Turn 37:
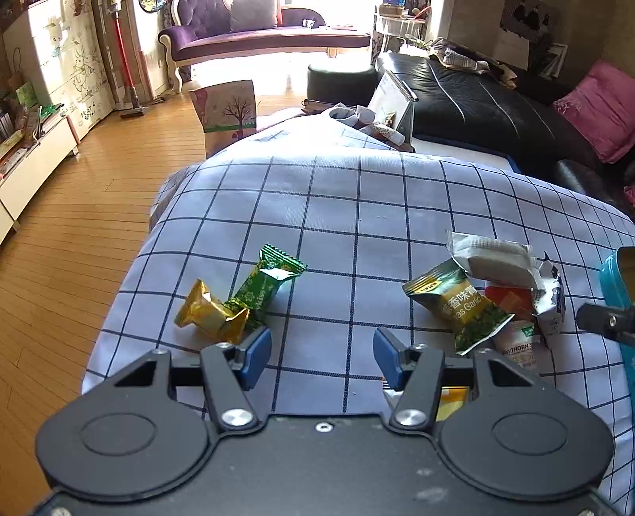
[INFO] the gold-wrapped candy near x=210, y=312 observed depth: 6.5 in
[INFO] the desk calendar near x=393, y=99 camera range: 26.8 in
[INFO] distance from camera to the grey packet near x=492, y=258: 7.3 in
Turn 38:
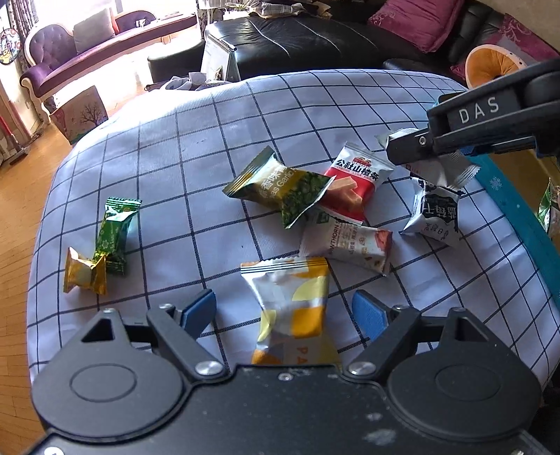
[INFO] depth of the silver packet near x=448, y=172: 5.4 in
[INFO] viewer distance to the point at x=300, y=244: 7.1 in
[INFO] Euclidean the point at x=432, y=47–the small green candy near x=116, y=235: 69.5 in
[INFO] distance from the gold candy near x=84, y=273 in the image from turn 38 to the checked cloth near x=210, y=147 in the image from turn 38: 5.8 in
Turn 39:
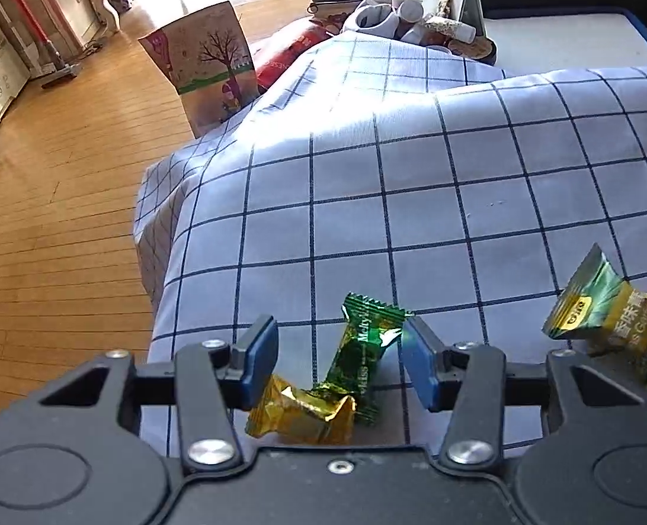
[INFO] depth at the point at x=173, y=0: 85.2 in
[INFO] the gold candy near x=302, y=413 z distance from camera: 7.2 in
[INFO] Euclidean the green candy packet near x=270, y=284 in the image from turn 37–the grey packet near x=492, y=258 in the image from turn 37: 6.0 in
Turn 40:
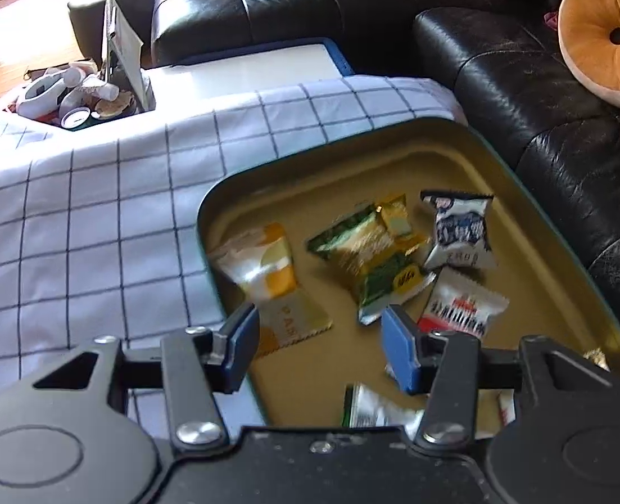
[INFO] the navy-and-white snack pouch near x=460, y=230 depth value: 10.0 in
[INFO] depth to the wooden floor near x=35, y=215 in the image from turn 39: 53.0 in
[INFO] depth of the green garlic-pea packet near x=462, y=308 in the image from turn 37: 6.7 in
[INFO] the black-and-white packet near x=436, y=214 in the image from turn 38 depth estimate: 6.8 in
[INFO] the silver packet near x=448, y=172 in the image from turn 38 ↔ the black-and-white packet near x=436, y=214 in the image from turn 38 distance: 1.7 in
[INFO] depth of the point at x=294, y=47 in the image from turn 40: 38.7 in
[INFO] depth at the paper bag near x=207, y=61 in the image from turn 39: 24.3 in
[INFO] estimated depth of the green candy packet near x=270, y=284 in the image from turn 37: 7.2 in
